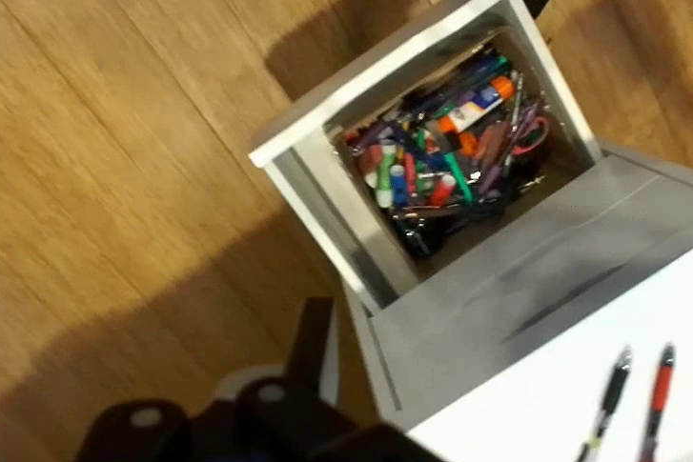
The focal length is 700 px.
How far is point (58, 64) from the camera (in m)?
1.091
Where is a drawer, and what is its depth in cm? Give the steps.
Location: (478, 13)
Edge pixels: (308, 229), (553, 61)
Size in pixels = sqrt((553 - 308)^2 + (229 - 61)^2) = 297 px
Actual size ≈ 32.8 cm
Distance = focal length * actual size / size in pixels = 700 * 32.8 / 297 = 77.3 cm
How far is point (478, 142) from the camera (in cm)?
83.2
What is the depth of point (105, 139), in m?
1.141
